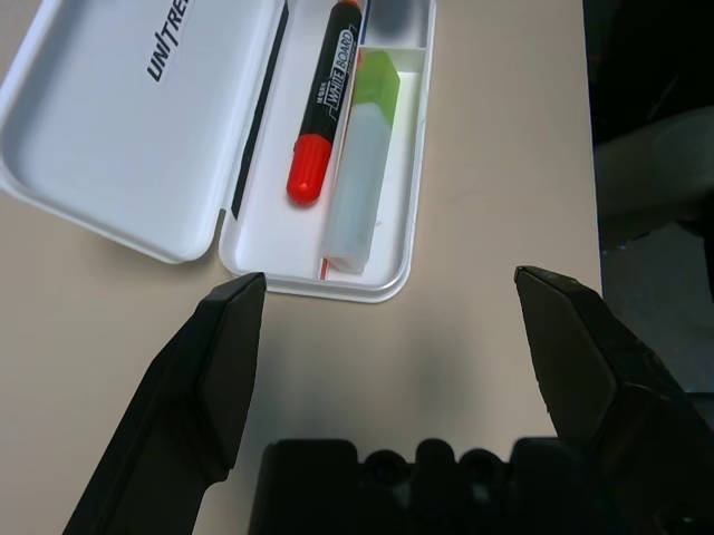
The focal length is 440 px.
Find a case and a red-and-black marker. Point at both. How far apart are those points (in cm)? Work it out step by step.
Case: at (135, 139), depth: about 17.7 cm
Red-and-black marker: at (336, 64), depth: about 22.6 cm
Offset in the image plane: about 9.5 cm
Depth offset = 22.6 - 17.7 = 4.9 cm
Straight-line distance = sqrt(offset in the image plane^2 + depth offset^2) = sqrt(9.5^2 + 4.9^2) = 10.7 cm
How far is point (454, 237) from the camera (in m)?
0.205
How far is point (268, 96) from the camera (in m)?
0.233
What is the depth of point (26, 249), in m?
0.213
